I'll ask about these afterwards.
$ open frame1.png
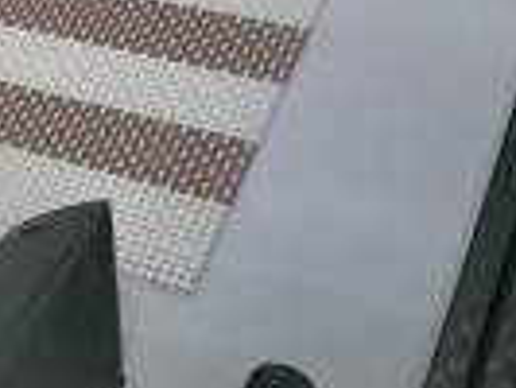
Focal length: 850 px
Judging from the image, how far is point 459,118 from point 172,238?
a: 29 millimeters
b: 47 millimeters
b
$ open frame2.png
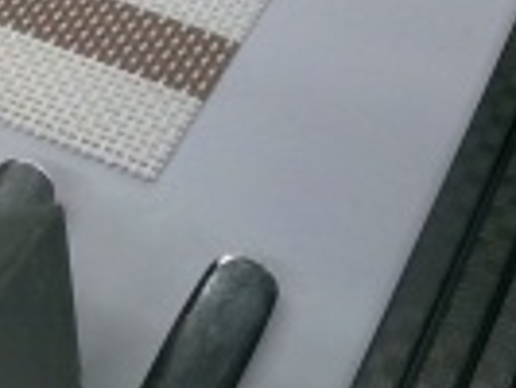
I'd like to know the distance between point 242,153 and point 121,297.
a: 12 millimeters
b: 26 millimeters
b
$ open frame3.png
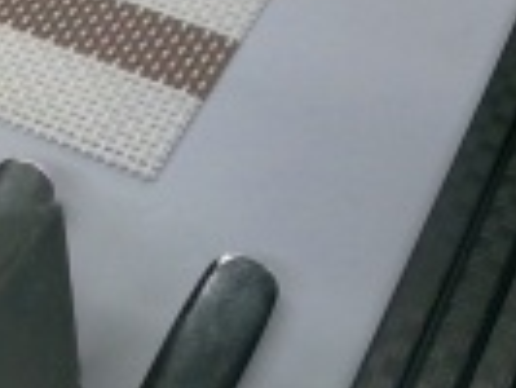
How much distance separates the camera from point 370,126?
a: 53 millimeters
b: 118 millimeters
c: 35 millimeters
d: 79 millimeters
b
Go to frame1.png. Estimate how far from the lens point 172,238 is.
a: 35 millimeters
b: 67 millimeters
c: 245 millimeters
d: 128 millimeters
d
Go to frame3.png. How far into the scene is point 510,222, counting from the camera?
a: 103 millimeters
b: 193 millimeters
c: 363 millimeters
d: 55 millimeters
a
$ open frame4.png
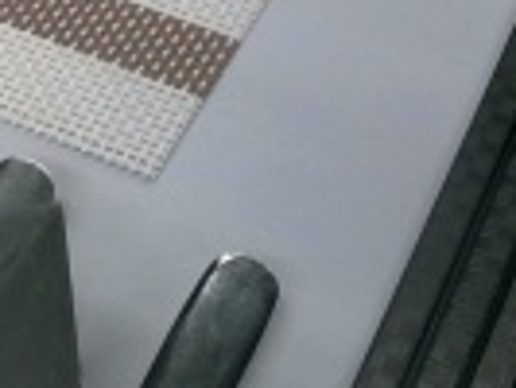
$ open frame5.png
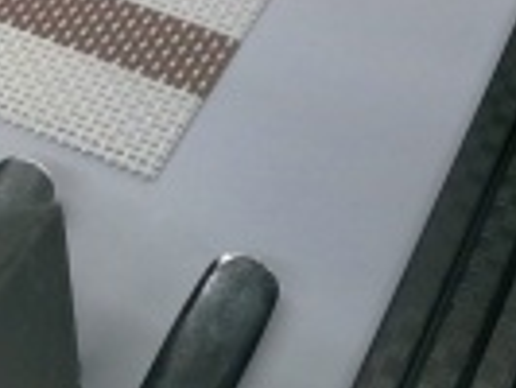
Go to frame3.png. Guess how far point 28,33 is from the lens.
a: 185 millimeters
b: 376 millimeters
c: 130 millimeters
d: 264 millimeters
c
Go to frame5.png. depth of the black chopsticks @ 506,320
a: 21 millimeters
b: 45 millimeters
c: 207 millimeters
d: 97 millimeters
d
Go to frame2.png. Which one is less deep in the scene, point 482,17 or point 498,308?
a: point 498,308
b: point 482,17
a
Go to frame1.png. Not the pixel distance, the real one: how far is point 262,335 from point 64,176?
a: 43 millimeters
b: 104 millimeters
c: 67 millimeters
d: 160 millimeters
a
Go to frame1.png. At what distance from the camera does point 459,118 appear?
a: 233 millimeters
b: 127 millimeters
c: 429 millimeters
b
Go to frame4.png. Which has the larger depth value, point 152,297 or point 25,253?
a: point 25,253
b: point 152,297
b
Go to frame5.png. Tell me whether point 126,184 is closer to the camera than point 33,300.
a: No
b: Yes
a
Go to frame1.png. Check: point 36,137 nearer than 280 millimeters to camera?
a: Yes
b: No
a
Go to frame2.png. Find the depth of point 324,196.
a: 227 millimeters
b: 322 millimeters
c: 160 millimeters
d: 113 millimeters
d
